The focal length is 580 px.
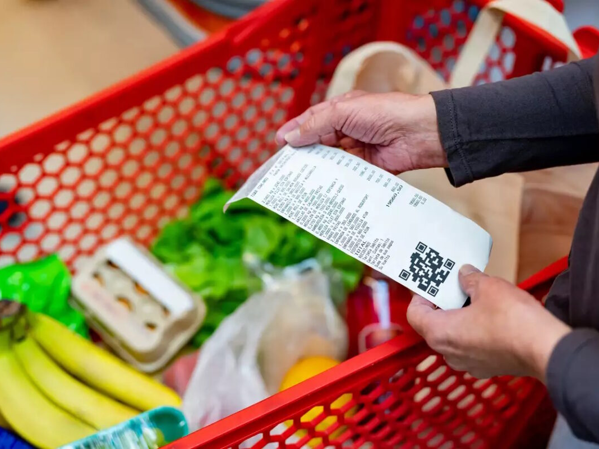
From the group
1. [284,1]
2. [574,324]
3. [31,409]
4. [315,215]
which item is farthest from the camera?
[284,1]

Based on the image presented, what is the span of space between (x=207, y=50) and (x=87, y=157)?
205 mm

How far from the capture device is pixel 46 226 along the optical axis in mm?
789

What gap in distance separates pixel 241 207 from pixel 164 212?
12 cm

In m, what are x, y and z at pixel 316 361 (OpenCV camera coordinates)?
(0.02, 0.18, 0.75)

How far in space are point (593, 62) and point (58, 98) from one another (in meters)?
1.03

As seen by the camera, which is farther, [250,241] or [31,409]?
[250,241]

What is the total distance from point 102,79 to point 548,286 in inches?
40.4

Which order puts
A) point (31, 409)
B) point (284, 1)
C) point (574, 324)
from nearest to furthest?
point (574, 324) < point (31, 409) < point (284, 1)

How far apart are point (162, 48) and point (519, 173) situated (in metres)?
0.88

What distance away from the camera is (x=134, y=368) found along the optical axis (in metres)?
0.76

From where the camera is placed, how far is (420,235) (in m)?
0.49

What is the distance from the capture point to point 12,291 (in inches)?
29.3

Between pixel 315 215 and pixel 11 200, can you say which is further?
pixel 11 200

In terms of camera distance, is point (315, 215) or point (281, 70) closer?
point (315, 215)

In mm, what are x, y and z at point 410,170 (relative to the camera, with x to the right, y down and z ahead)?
(111, -55, 584)

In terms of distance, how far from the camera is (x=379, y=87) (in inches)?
31.3

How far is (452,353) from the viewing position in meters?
0.45

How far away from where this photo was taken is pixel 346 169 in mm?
521

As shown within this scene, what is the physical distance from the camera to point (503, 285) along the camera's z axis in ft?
1.41

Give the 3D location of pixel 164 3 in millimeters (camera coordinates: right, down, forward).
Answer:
(-308, -504, 1329)

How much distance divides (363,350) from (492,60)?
44 centimetres

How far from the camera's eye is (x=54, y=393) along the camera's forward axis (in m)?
0.64
